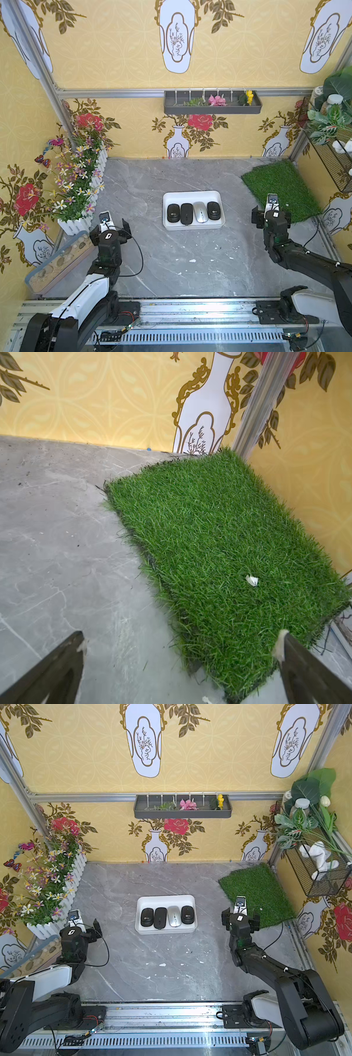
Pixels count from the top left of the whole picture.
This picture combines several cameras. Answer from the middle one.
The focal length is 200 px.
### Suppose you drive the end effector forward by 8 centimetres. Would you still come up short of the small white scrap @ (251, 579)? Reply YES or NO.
YES

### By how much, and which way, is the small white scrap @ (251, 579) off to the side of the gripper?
0.095 metres to the right, approximately.

